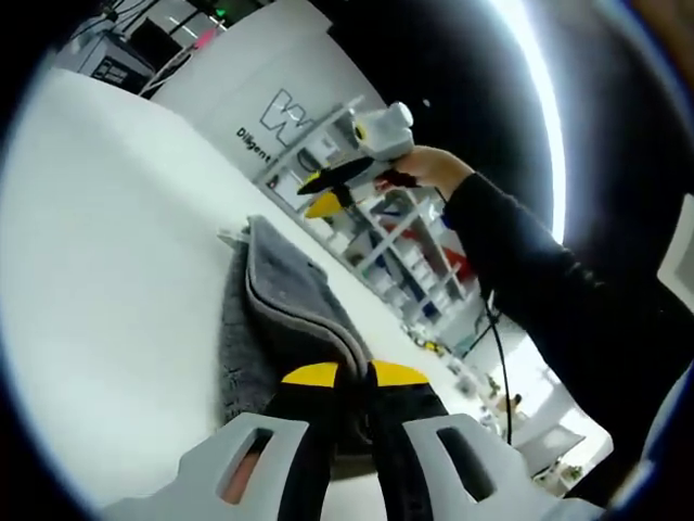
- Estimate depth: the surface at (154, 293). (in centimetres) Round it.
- ~10 centimetres.
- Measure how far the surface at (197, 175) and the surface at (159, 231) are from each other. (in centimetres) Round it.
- ~27 centimetres.
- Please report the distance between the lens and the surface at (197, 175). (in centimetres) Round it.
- ~34 centimetres.
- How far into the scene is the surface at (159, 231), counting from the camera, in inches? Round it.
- ~6 inches.
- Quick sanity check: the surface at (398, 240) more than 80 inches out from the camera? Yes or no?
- Yes.
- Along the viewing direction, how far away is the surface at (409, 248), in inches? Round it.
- ~122 inches.
